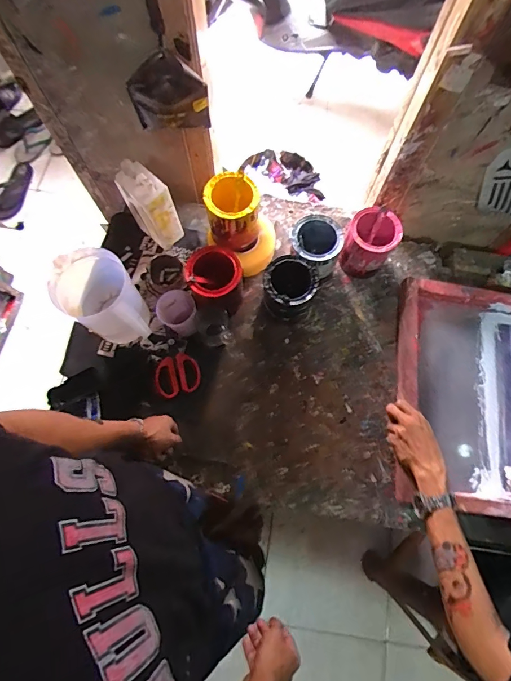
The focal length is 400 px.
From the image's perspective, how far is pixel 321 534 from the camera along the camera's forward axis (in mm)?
1347

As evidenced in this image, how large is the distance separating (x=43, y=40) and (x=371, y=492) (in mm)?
1028

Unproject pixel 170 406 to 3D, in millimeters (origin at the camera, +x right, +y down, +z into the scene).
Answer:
(-176, 136, 855)

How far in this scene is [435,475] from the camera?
71.4cm

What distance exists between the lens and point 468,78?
0.59 m

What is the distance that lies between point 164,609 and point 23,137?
206.6 cm

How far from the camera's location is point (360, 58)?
5.699 ft

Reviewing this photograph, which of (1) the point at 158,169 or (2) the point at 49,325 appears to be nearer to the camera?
(1) the point at 158,169

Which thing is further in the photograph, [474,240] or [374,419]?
[474,240]

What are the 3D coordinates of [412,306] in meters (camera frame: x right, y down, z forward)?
(0.341, -0.075, 0.845)

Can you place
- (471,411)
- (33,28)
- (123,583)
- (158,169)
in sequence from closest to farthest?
1. (123,583)
2. (33,28)
3. (471,411)
4. (158,169)

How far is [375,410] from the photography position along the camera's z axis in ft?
2.83

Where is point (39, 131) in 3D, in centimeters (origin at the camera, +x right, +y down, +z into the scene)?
(-95.7, -93.3, 176.4)

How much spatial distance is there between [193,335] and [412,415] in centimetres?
47.8

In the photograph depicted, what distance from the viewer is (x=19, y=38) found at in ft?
2.25

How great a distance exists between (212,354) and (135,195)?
1.184 feet

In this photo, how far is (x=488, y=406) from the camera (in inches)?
33.48

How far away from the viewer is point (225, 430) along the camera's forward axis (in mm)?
850

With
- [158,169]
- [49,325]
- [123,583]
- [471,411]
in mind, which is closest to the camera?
[123,583]

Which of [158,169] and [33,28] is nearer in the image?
[33,28]

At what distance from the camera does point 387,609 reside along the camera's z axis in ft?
4.19

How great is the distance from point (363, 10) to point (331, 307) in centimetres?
146.3

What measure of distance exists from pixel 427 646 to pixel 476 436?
0.86 m
